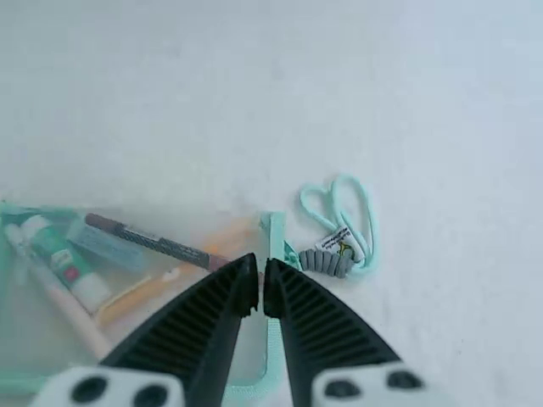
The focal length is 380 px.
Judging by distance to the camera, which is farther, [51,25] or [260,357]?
[51,25]

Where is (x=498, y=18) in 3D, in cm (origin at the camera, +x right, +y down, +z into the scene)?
(22.3, -19.0, 39.0)

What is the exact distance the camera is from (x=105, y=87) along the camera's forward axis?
1.175 feet

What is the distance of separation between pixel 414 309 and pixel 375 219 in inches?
2.98

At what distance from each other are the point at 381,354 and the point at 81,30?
1.381ft

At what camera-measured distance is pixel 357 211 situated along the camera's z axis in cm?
32.0

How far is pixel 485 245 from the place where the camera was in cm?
31.2

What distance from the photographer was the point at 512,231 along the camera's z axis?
31.6 cm

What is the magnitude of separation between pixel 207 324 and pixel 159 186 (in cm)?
24.4

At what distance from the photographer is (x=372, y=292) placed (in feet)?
0.97

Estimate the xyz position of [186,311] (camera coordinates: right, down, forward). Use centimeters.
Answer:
(-2.5, 2.9, 10.3)

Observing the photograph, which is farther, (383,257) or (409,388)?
(383,257)

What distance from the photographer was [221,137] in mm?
340

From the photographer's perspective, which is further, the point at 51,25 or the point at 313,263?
the point at 51,25

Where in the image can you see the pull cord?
(341, 222)

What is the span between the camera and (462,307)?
0.29m

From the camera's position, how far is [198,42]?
37.6 centimetres

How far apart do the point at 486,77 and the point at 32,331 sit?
1.458ft
